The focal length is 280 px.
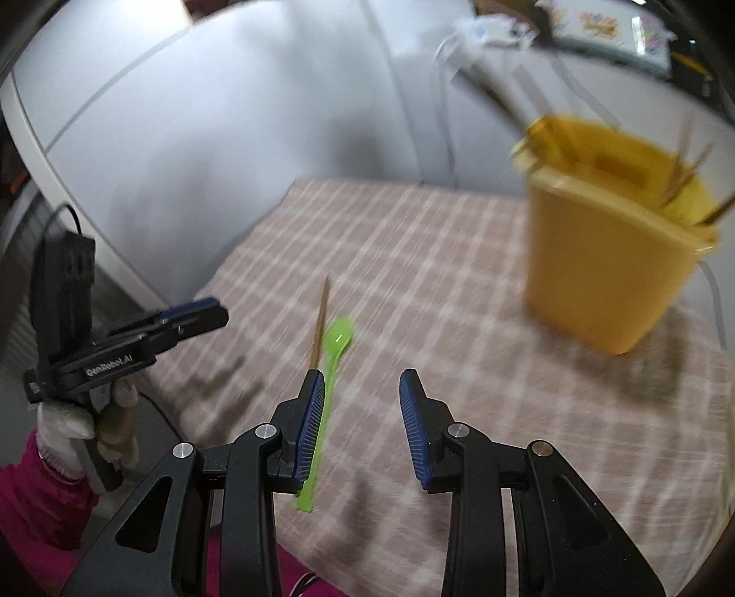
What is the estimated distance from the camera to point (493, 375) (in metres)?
0.189

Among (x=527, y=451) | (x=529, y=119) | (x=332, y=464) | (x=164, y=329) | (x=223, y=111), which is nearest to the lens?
(x=527, y=451)

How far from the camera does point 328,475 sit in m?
0.180

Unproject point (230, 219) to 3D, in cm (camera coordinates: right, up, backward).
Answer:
(-23.5, 15.3, -45.1)

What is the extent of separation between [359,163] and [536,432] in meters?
0.534

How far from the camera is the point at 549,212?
0.406 ft

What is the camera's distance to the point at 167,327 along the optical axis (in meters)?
0.156

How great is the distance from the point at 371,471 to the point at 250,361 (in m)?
0.163

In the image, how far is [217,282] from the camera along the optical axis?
378mm

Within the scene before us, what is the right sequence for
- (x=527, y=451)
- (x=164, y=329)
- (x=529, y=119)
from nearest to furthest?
(x=527, y=451)
(x=164, y=329)
(x=529, y=119)

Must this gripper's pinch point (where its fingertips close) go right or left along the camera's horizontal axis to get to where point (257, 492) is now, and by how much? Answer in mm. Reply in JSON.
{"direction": "left", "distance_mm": 26}

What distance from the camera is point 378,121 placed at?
1.558ft

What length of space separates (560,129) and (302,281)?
296 mm

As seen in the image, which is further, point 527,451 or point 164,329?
point 164,329

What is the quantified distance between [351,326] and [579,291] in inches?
7.51

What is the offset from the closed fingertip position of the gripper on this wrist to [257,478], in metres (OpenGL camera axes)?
(-0.027, -0.006, 0.073)

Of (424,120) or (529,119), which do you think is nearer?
(529,119)

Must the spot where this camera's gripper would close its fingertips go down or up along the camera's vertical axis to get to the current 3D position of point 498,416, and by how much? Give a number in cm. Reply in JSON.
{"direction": "down", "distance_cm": 4.1}

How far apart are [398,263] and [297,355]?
0.443 feet

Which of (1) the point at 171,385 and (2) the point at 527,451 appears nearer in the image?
(2) the point at 527,451

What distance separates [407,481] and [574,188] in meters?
0.199

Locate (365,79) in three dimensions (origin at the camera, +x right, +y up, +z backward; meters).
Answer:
(0.007, 0.420, -0.404)

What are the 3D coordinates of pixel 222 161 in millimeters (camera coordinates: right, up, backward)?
(-231, 236, -381)

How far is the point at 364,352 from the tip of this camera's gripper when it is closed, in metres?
0.108

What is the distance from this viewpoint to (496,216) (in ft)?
0.936

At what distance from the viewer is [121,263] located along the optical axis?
363 mm

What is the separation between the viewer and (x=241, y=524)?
0.042 m
